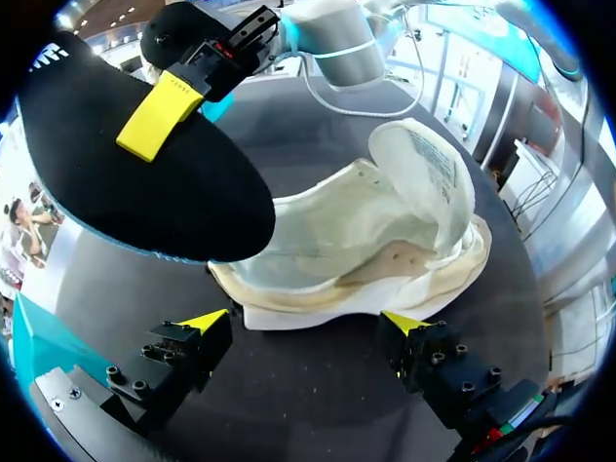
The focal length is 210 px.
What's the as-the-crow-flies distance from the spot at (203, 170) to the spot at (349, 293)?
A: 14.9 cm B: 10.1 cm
B: 10.1 cm
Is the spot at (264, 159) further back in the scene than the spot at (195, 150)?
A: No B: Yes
B: Yes
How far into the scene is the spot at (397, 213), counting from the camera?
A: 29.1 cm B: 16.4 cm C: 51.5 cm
B: 16.4 cm
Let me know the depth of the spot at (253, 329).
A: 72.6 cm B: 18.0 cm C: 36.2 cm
B: 18.0 cm
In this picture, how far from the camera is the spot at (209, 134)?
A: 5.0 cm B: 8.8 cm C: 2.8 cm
B: 8.8 cm
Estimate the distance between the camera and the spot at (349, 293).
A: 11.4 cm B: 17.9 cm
A: 11.4 cm
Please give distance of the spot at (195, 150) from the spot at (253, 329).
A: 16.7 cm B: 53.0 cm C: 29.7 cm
A: 16.7 cm
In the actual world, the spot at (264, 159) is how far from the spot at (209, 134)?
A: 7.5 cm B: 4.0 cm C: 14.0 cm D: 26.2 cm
D: 26.2 cm
